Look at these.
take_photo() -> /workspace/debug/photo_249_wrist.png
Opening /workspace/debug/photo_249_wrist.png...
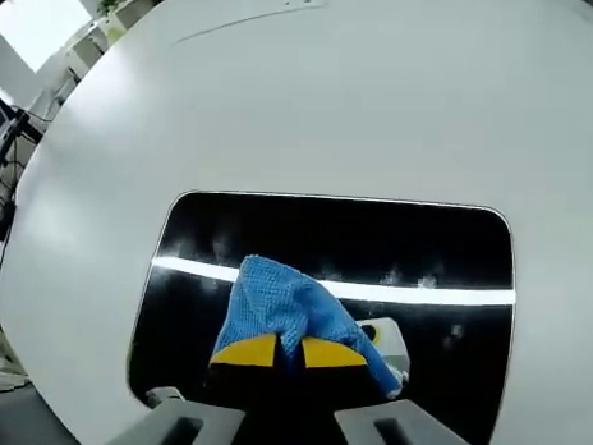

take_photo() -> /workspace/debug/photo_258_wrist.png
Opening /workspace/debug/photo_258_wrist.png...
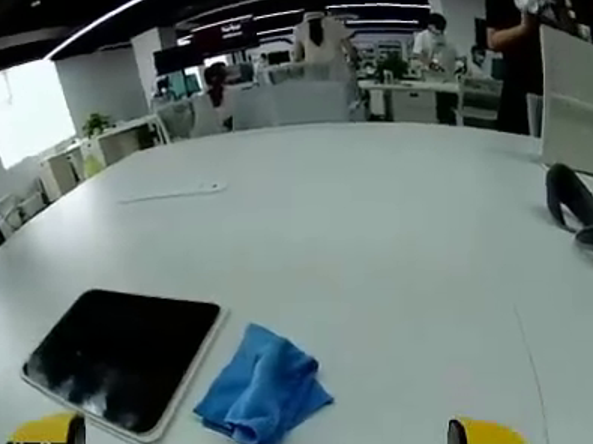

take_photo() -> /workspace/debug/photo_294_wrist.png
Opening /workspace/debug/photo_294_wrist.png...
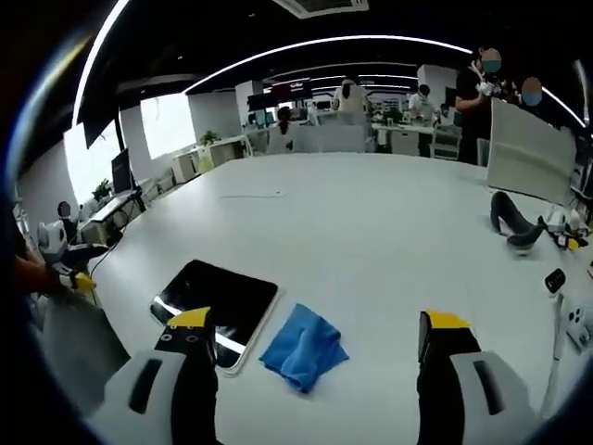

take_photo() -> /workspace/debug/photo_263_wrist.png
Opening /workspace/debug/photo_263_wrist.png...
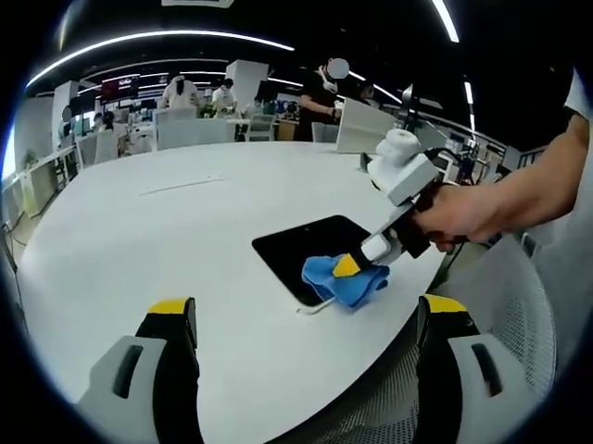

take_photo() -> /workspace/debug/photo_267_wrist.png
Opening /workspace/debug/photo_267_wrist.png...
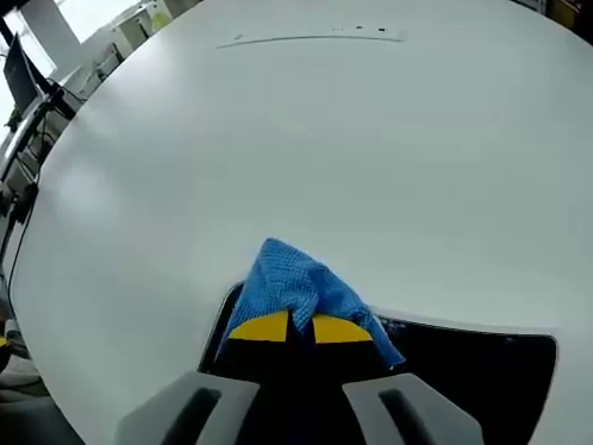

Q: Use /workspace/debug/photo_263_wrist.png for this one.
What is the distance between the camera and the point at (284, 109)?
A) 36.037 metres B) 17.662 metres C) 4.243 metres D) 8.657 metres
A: C)
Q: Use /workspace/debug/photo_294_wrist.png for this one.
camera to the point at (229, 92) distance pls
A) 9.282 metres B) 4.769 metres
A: B)
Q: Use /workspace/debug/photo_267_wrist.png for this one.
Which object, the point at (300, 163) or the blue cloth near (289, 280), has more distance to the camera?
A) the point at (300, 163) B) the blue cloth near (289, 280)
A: A)
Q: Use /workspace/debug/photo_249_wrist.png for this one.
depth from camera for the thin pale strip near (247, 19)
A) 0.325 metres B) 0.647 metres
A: A)
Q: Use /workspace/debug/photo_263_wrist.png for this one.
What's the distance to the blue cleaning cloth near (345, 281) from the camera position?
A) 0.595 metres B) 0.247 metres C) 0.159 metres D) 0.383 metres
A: B)
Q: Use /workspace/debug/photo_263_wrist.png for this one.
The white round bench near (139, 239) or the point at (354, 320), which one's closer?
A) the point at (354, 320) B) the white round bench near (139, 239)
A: A)
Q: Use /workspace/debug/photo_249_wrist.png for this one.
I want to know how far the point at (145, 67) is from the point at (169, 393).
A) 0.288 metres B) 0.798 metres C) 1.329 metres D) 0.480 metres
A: D)
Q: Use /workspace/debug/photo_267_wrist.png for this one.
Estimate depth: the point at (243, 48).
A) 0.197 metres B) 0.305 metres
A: B)
